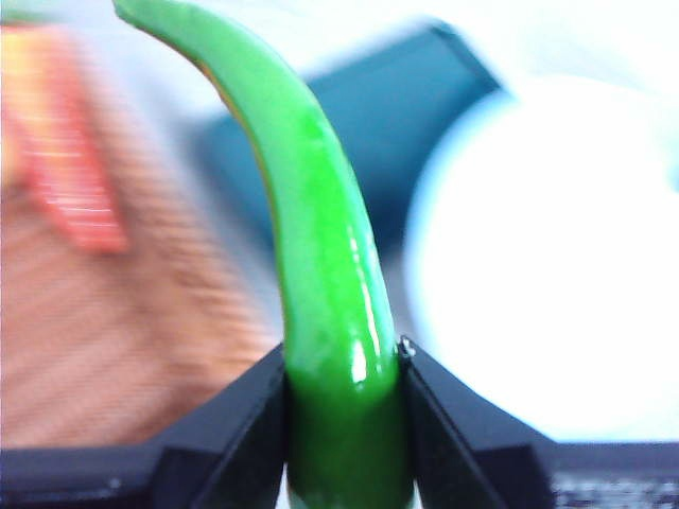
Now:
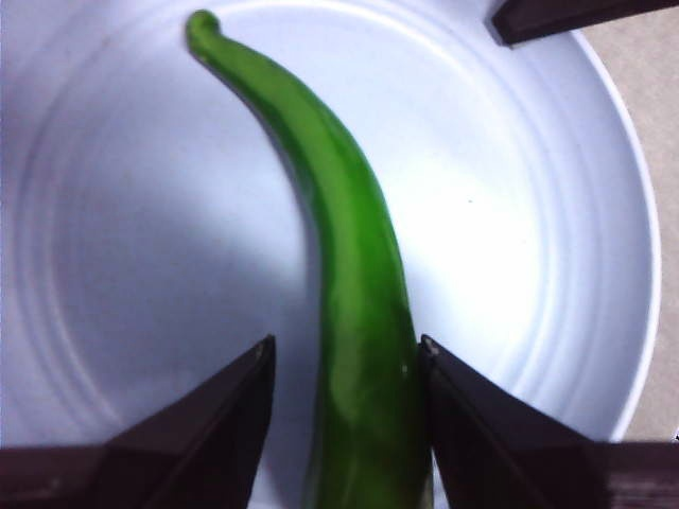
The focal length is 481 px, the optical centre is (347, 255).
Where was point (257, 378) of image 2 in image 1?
on the gripper
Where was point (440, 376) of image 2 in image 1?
on the gripper
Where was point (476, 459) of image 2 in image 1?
on the gripper
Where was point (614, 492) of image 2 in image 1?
on the gripper
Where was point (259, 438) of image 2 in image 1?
on the gripper
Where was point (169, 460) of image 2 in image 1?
on the gripper
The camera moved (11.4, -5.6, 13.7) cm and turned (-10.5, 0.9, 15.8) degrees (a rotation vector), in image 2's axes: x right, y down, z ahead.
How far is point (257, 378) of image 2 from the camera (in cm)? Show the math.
In image 1: it moves with the camera, so can't triangulate
Depth ≈ 11.0 cm
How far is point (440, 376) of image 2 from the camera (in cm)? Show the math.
In image 1: it moves with the camera, so can't triangulate
Depth ≈ 10.7 cm
